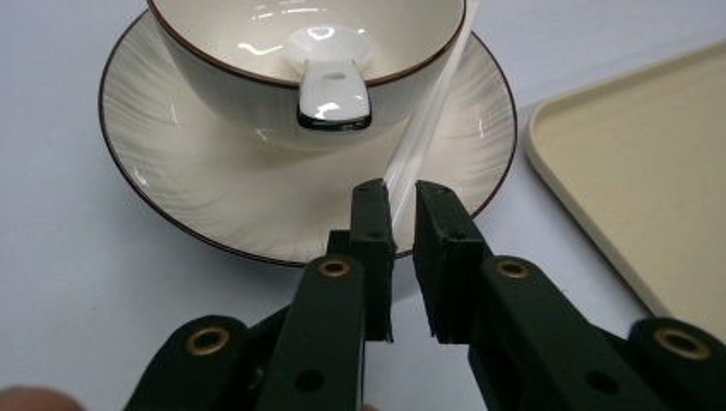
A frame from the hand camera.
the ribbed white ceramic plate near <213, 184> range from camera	16cm
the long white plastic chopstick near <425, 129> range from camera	16cm
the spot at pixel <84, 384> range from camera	12cm
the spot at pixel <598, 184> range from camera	19cm
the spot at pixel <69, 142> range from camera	17cm
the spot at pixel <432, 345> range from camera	14cm
